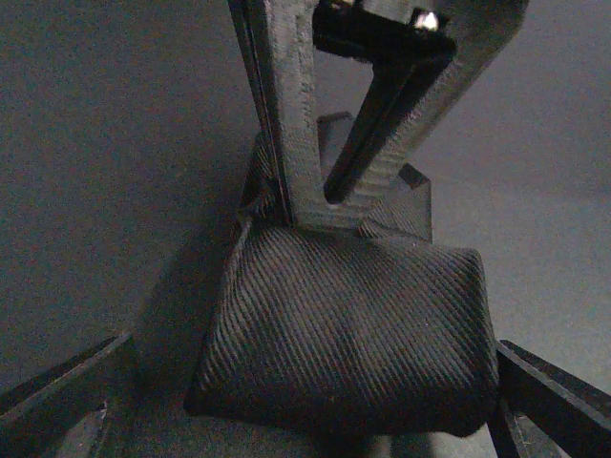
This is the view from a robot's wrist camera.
**Quick one: depth of pixel (x=559, y=334)? Tell me briefly.**
12.9 cm, roughly.

**Quick one: depth of pixel (x=317, y=251)? Tell me briefly.**
9.5 cm, roughly.

**Quick one: depth of pixel (x=90, y=419)? Tell me briefly.**
8.3 cm, roughly.

**Quick one: depth of pixel (x=344, y=63)? Tell me briefly.**
19.4 cm, roughly.

**Quick one: depth of pixel (x=21, y=245)? Tell me briefly.**
11.1 cm, roughly.

